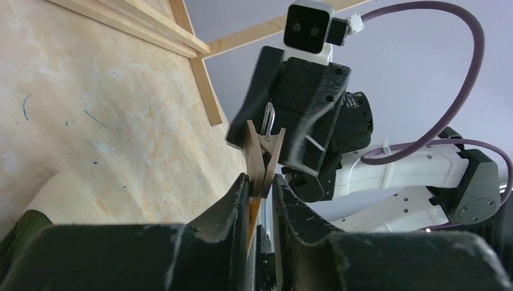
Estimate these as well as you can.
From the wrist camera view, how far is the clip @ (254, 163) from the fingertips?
13 millimetres.
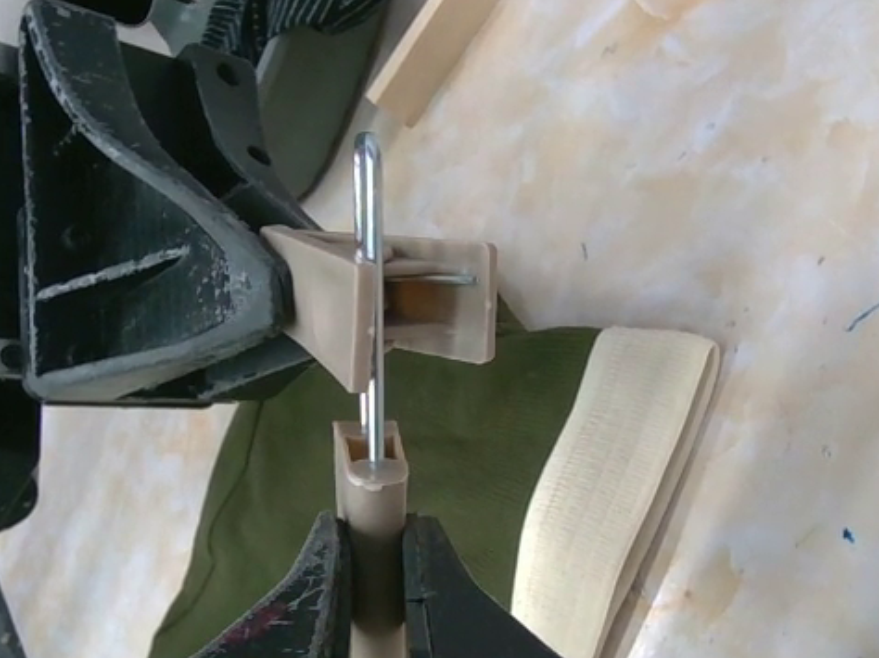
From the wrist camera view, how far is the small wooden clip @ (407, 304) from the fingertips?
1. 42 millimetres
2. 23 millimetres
1. 42 millimetres
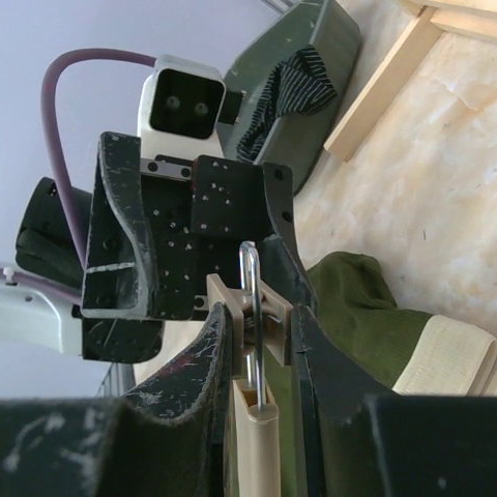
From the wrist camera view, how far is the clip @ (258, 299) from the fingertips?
7 millimetres.
